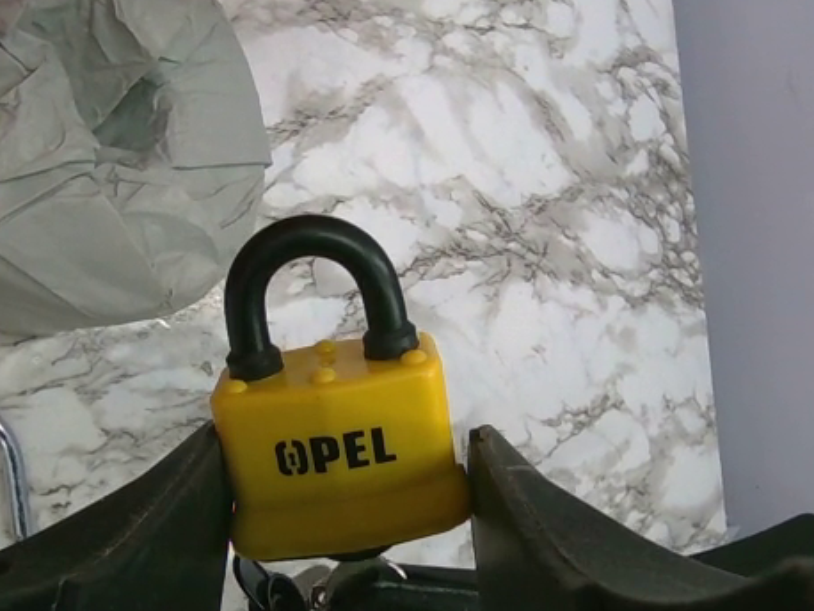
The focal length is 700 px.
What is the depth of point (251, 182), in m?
0.213
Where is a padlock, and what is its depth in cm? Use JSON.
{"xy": [333, 427], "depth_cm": 12.4}
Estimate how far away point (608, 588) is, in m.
0.064
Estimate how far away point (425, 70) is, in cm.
41.9
